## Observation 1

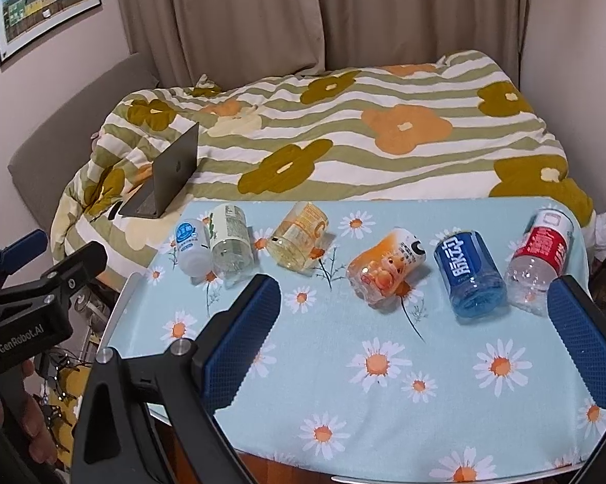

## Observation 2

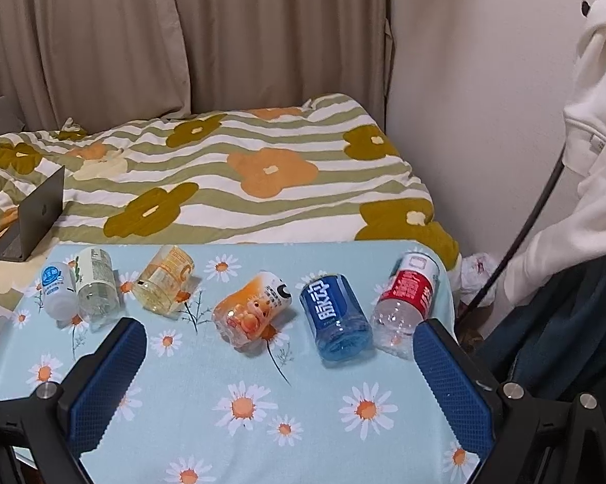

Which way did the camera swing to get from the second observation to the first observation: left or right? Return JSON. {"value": "left"}
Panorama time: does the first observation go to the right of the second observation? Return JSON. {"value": "no"}
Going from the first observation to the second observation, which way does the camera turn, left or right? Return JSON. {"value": "right"}
